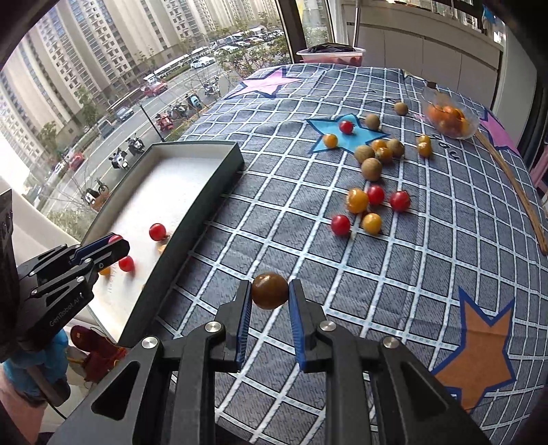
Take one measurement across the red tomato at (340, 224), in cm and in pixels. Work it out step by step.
Actual size ≈ 2.0 cm
Edges: (340, 214), (340, 236)
Size in the image = 236 - 214 = 22 px
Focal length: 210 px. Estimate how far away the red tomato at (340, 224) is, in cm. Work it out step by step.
Depth = focal length * actual size / size in the image = 210 * 2.0 / 22 = 19.1 cm
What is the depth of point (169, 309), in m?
0.20
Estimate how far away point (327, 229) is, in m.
0.20
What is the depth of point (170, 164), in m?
0.34
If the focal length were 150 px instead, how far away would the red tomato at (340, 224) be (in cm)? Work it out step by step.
Depth = focal length * actual size / size in the image = 150 * 2.0 / 22 = 13.6 cm
